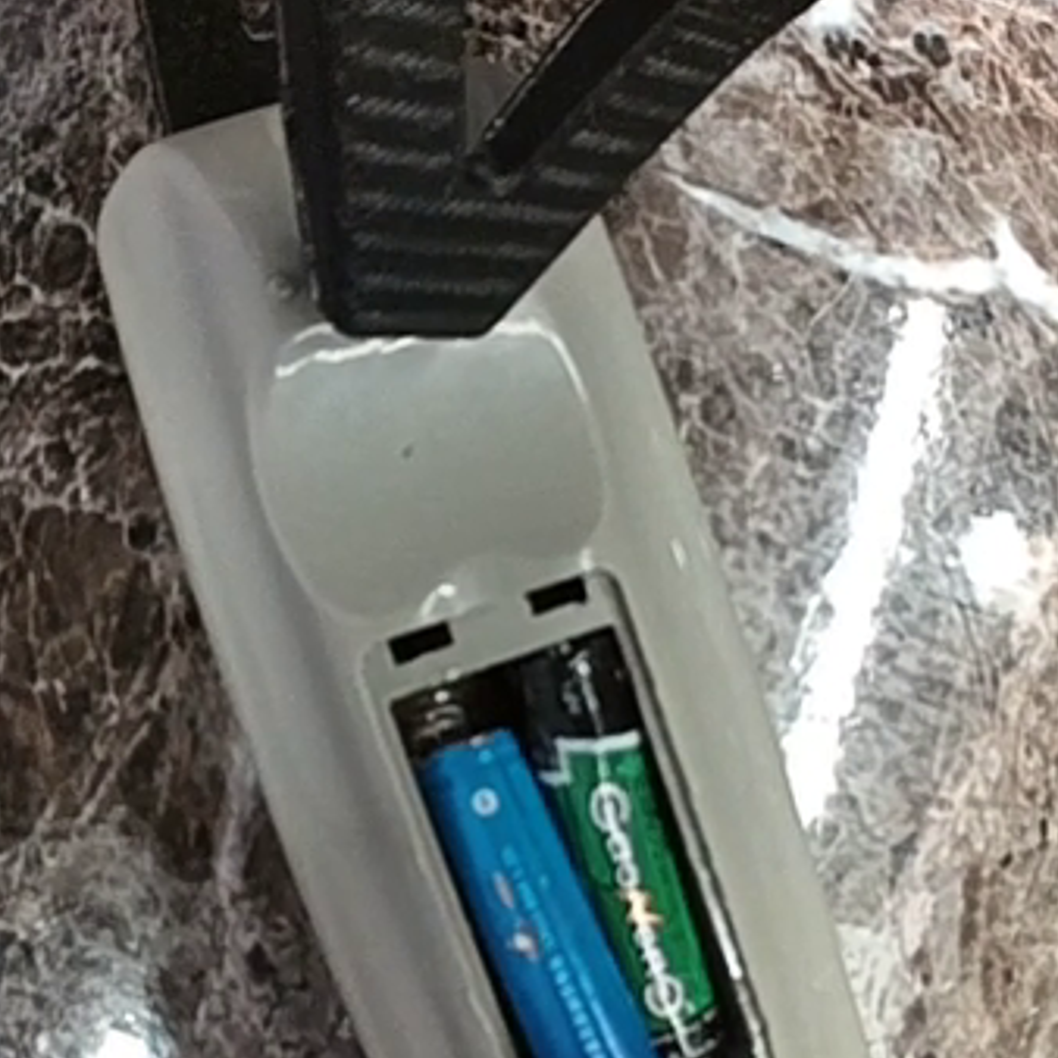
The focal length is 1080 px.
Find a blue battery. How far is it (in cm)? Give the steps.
Position in the image: (577, 1015)
Edge pixels: (498, 984), (604, 936)
Apparent size = sqrt((604 - 498)^2 + (984 - 936)^2) = 116 px
Physical size ≈ 1.0 cm
Depth = focal length * physical size / apparent size = 1080 * 1.0 / 116 = 9.3 cm
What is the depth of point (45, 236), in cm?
10.6
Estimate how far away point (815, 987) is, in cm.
10.3
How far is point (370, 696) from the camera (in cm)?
9.2
